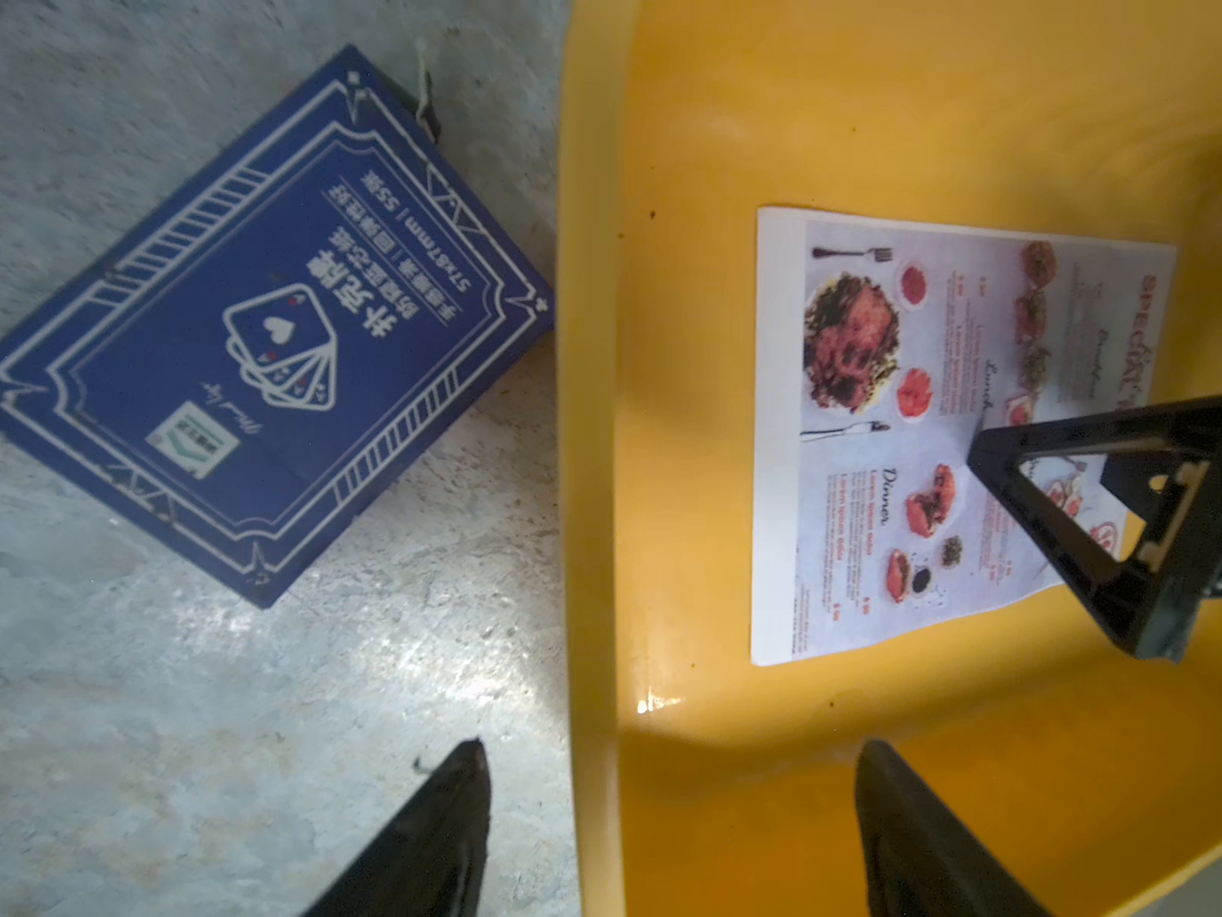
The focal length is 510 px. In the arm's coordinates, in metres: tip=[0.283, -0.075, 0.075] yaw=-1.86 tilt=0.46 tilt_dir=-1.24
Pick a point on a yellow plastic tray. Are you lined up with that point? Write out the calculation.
Yellow plastic tray: at (1182, 122)
Where the gripper would land: (590, 603)
Error right in the image ≈ 0.200 m
Error up in the image ≈ 0.139 m
Image right, in the arm's axes = (cos(yaw), sin(yaw)) = (cos(-1.86), sin(-1.86)) = (-0.285, -0.958)
Image up, in the arm's axes = (-sin(yaw), cos(yaw)) = (0.958, -0.285)
Move = error right × image right + error up × image up = 0.200 × (-0.285, -0.958) + 0.139 × (0.958, -0.285) = (0.076, -0.231) m
Goal = tip + move = (0.283, -0.075) + (0.076, -0.231) = (0.359, -0.306) m
Length of the move = √(0.076² + (-0.231)²) = 0.243 m
Lined up (within 0.02 m)? 0.243 ≥ 0.02, so no
